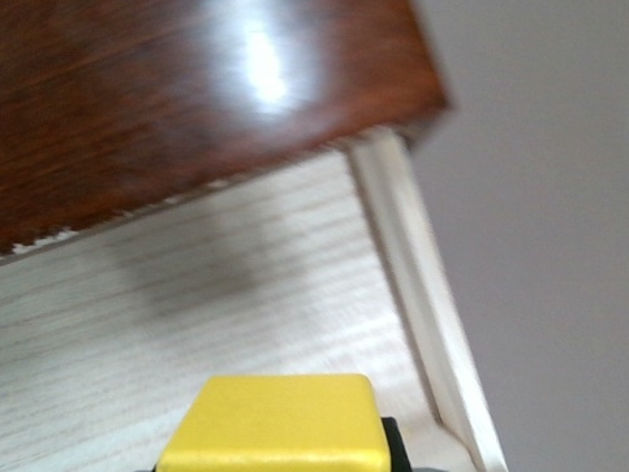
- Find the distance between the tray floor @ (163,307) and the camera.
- 25.5 cm
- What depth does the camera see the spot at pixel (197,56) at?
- 17.7 cm
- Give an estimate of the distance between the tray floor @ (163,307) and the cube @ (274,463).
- 16.5 cm
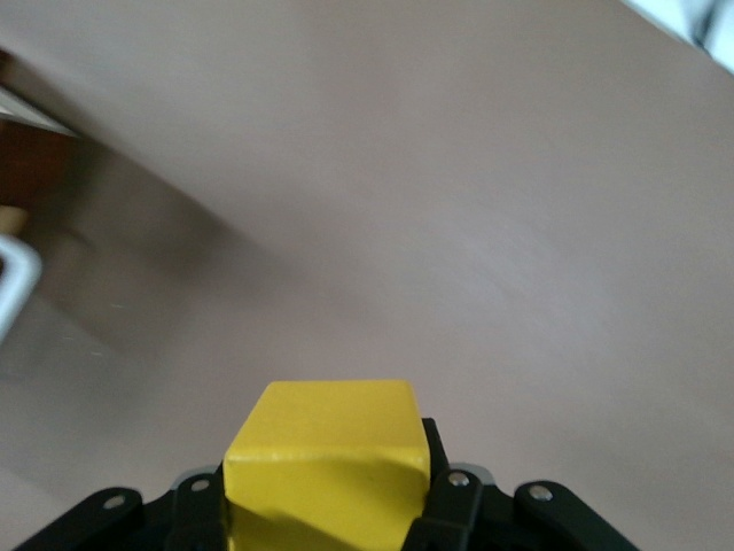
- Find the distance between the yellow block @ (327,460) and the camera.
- 10.5 cm
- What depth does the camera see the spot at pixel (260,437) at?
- 11.5 cm
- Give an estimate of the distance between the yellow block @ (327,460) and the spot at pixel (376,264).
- 33.6 cm
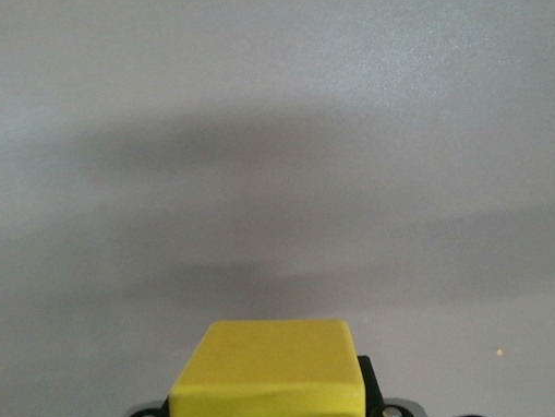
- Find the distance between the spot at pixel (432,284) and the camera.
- 24.9 cm
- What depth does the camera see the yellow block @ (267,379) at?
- 11.0 cm
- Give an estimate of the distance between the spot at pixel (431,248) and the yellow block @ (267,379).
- 16.5 cm
